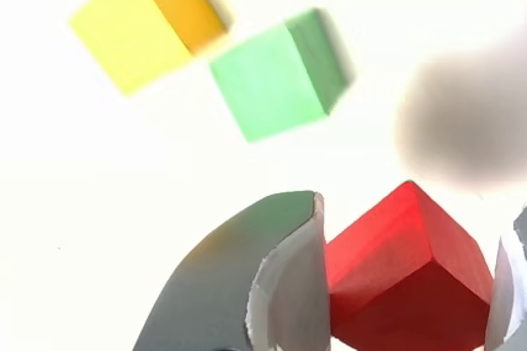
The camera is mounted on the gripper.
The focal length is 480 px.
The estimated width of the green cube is 0.04 m.
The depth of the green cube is 0.19 m.
